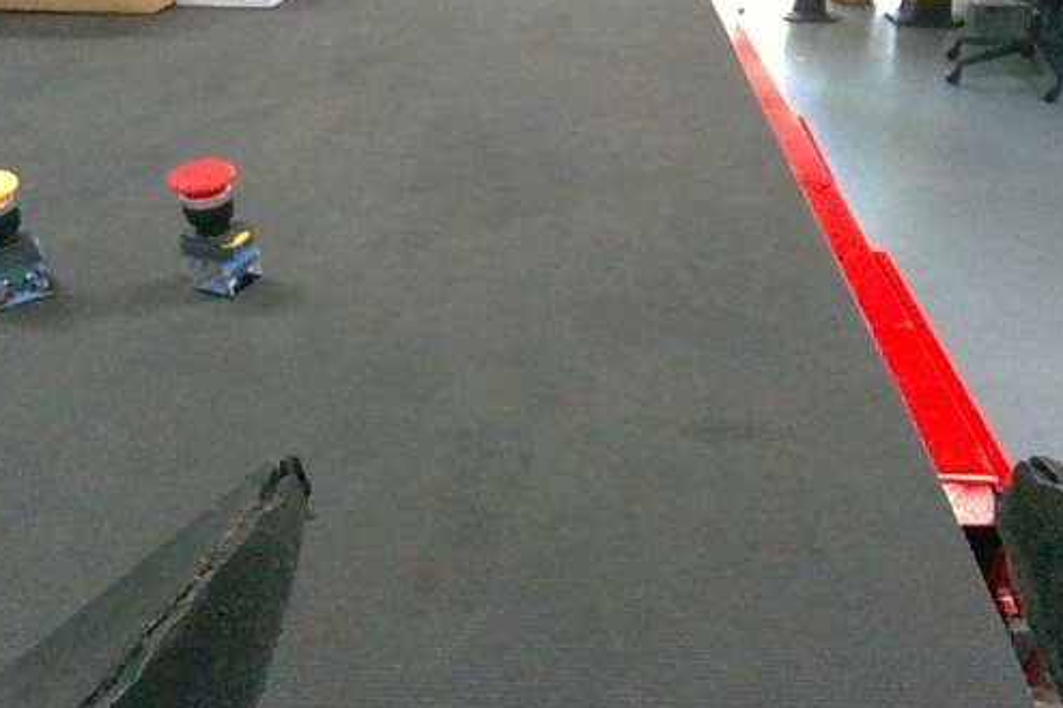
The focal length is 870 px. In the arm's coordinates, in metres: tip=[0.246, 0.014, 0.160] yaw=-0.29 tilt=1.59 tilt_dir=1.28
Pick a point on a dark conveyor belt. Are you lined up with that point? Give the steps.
Dark conveyor belt: at (633, 536)
Spot straight below the gripper: below the picture
Offset right in the picture ≈ 0.016 m
Offset up in the picture ≈ 0.200 m
Picture right, in the arm's axes = (cos(yaw), sin(yaw)) = (cos(-0.29), sin(-0.29)) = (0.958, -0.286)
Picture up, in the arm's axes = (-sin(yaw), cos(yaw)) = (0.286, 0.958)
Move = offset right × picture right + offset up × picture up = 0.016 × (0.958, -0.286) + 0.200 × (0.286, 0.958) = (0.073, 0.187) m
Target = tip + move = (0.246, 0.014) + (0.073, 0.187) = (0.319, 0.201) m
Distance to move = √(0.073² + 0.187²) = 0.201 m
Lined up (within 0.02 m)? 0.201 ≥ 0.02, so no
